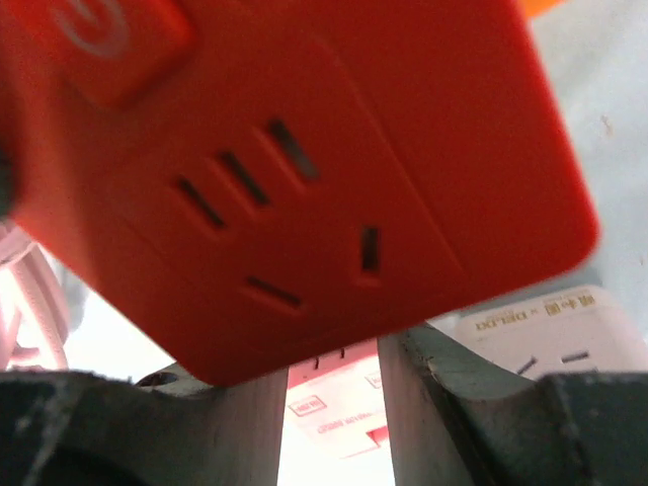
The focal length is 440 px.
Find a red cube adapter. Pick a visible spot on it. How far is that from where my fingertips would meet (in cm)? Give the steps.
Where the fingertips would meet: at (333, 295), depth ≈ 14.9 cm
Red cube adapter: at (300, 177), depth ≈ 4.4 cm
Ahead = object depth - fingertip depth = 4.4 - 14.9 = -10.5 cm
Right of the fingertips ≈ -0.3 cm
Down from the fingertips ≈ -2.4 cm
Straight-line distance = √(ahead² + right² + down²) = √((-10.5)² + (-0.3)² + (-2.4)²) = 10.8 cm
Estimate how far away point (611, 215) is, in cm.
14.2
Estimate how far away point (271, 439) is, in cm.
10.0
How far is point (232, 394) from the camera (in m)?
0.066
